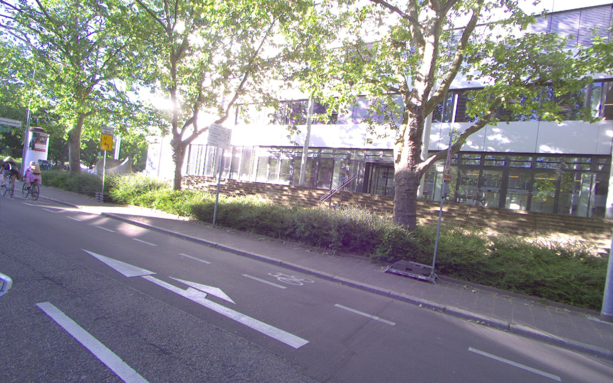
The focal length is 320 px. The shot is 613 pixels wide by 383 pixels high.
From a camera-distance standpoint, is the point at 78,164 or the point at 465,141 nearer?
the point at 465,141

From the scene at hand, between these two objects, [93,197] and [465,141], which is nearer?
[465,141]

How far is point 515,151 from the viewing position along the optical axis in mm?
17661

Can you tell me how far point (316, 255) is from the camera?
861cm

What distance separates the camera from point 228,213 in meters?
11.5

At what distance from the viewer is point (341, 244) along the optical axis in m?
8.72

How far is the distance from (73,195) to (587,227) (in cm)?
2410

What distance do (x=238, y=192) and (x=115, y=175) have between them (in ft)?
23.2

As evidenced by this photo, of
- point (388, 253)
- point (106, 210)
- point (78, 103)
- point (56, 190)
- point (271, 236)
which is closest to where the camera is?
point (388, 253)

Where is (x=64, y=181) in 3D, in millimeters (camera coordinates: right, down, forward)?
(-14309, -1046, 18485)

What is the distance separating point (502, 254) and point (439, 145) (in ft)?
44.3

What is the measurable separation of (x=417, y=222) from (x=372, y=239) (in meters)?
1.35

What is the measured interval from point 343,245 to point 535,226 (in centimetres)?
892

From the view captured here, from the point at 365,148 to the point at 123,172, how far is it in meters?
15.4

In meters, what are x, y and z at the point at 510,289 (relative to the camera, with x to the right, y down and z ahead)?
(4.38, 1.86, 6.81)

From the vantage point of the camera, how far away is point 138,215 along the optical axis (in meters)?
12.3

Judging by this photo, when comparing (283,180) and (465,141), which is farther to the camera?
(283,180)

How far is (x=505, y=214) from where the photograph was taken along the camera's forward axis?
1404cm

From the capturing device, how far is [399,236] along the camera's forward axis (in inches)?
326

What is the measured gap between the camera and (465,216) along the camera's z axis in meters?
14.3

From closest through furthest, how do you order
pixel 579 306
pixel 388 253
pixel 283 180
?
pixel 579 306, pixel 388 253, pixel 283 180

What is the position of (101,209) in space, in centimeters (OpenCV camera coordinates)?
(-846, 36, 1288)

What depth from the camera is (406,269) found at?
7288 millimetres
